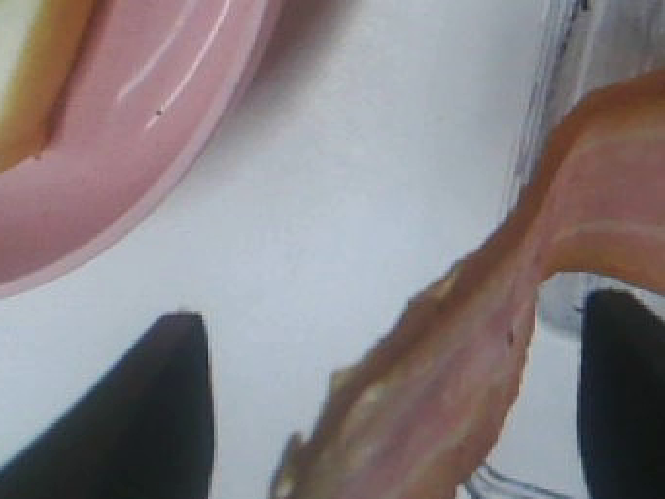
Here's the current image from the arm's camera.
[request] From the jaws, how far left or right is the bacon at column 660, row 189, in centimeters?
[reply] right by 5.2
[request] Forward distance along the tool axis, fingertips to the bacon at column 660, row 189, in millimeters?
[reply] 56
